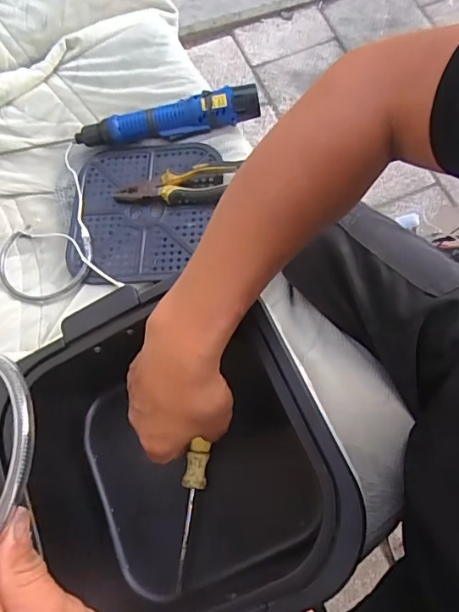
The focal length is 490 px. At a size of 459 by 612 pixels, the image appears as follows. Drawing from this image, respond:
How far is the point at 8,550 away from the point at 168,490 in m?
0.294

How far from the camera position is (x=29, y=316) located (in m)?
0.633

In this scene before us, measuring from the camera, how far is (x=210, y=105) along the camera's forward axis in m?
0.694

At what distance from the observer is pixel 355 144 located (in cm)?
32.3

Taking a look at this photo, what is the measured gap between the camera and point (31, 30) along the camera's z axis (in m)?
0.769

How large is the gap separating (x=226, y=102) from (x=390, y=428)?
48.1 centimetres

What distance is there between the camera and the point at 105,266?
0.667m

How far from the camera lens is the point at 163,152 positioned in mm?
718

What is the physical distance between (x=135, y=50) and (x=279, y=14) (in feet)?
2.238

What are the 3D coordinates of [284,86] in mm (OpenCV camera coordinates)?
(138, -545, 1226)

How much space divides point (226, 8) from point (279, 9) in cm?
13.6

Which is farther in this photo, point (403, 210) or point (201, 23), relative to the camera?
point (201, 23)

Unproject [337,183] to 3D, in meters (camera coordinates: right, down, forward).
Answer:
(0.074, -0.084, 0.338)

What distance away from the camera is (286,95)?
1223mm

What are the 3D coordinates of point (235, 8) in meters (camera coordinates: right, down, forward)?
(0.016, -0.766, 1.267)

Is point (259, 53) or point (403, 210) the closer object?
point (403, 210)

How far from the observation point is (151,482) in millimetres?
537

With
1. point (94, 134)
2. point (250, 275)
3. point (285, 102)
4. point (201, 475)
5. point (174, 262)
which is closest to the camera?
point (250, 275)

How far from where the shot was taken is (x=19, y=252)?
0.700 m

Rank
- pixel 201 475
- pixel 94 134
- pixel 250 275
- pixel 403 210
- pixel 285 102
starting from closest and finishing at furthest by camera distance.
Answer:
pixel 250 275 → pixel 201 475 → pixel 94 134 → pixel 403 210 → pixel 285 102

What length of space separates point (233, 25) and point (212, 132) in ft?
2.406

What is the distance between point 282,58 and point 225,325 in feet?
3.636

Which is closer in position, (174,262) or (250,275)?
(250,275)
